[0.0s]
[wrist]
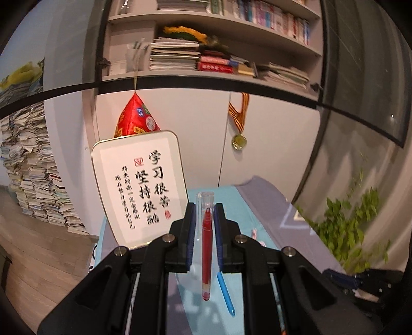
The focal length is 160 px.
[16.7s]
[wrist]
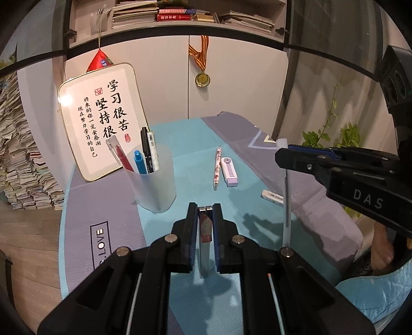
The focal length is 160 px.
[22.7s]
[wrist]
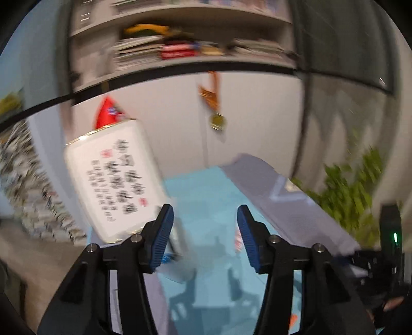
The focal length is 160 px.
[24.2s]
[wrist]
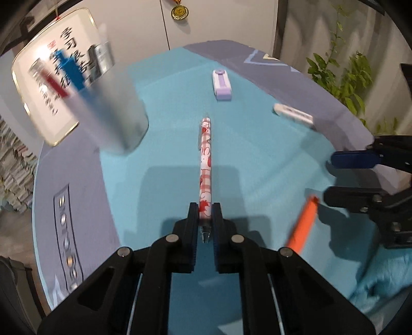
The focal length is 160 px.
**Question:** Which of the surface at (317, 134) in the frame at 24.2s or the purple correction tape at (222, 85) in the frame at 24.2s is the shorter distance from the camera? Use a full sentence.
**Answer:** Of the surface at (317, 134) in the frame at 24.2s and the purple correction tape at (222, 85) in the frame at 24.2s, nearest the camera position is the surface at (317, 134) in the frame at 24.2s.

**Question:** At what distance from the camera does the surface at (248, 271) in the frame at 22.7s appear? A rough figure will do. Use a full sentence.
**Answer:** From the look of it, the surface at (248, 271) in the frame at 22.7s is 0.23 m from the camera.

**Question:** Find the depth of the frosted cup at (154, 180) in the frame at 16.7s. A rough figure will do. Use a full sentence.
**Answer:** From the lens, the frosted cup at (154, 180) in the frame at 16.7s is about 0.20 m away.

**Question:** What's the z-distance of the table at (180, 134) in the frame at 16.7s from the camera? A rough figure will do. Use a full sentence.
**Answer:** The table at (180, 134) in the frame at 16.7s appears at a camera distance of 0.44 m.

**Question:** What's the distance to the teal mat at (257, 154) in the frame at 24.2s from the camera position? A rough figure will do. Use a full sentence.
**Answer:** The z-distance from the camera to the teal mat at (257, 154) in the frame at 24.2s is 0.15 m.

